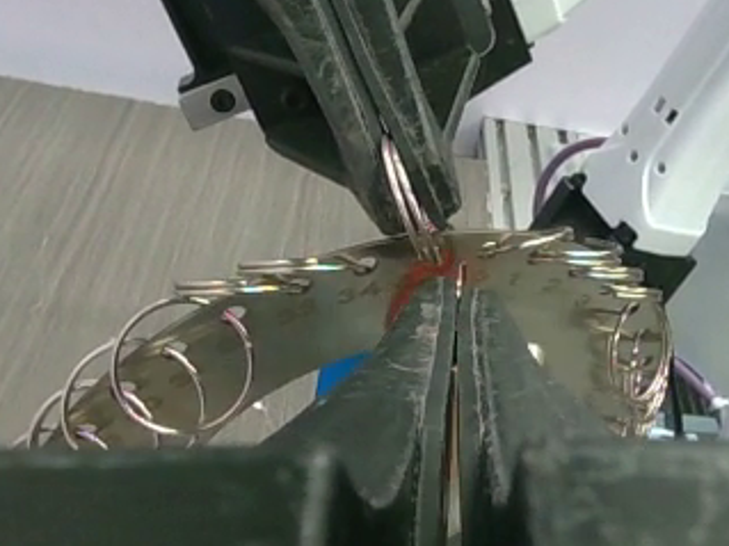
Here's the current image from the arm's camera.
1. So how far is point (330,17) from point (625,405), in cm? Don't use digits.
Nine centimetres.
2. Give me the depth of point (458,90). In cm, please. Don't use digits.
Twenty centimetres.
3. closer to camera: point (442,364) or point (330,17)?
Point (442,364).
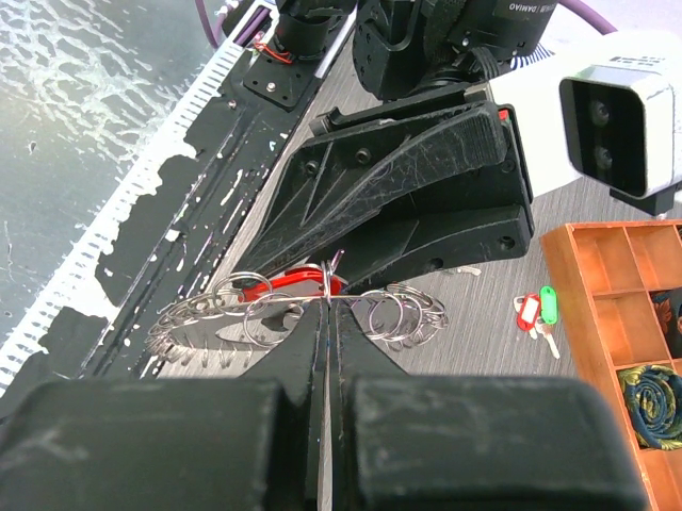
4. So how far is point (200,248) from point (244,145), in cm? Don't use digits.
Fourteen centimetres.
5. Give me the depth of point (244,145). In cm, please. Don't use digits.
Forty-nine centimetres.
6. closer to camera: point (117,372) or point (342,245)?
Point (342,245).
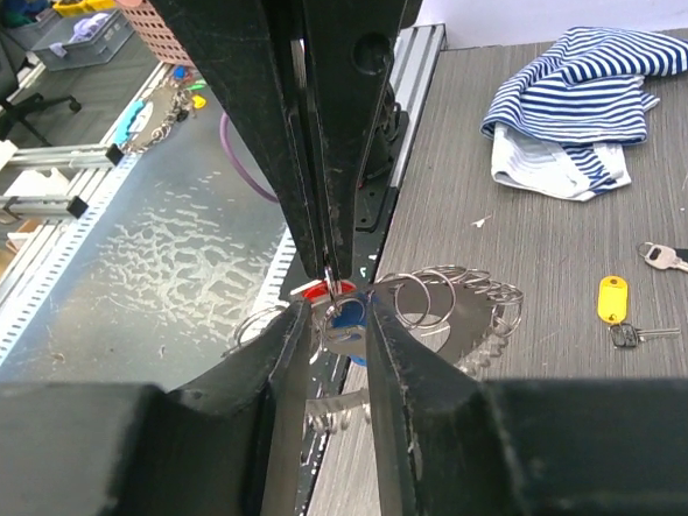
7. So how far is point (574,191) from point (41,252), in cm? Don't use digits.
Seventy-five centimetres.
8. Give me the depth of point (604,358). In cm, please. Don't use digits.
Thirty-nine centimetres.
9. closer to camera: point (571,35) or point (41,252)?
Point (571,35).
